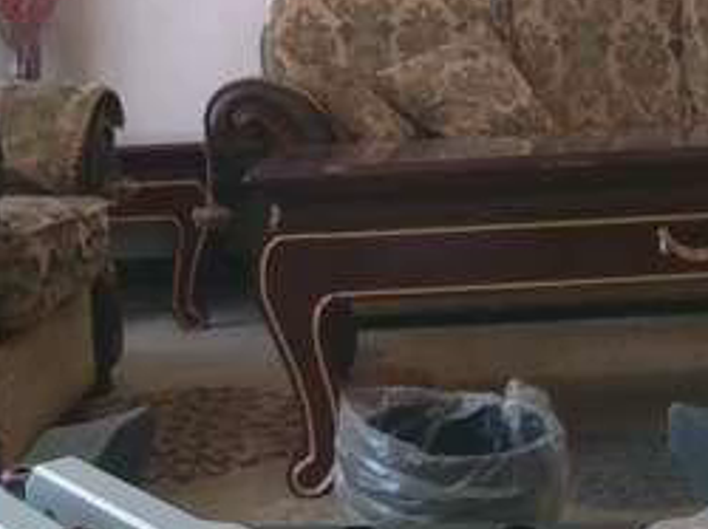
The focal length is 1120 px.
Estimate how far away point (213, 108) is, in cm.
280.4
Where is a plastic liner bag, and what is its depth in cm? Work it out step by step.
Pixel: (431, 482)
Opposite edges: (338, 452), (567, 452)
Size in the image = 567 − 338 = 229 px
Physical size ≈ 22.9 cm
Distance from the camera = focal length × physical size / size in the image = 1120 × 22.9 / 229 = 112.0 cm
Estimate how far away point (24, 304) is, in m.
1.726
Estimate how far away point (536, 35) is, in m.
3.421
